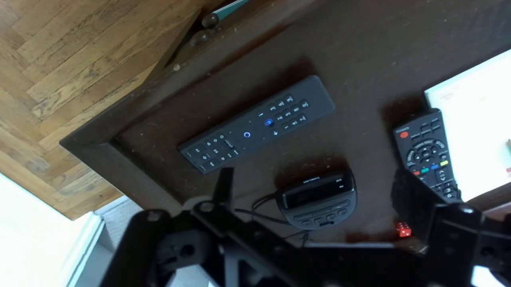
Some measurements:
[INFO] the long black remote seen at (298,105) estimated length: 0.166 m
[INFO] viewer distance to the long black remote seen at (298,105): 0.289 m
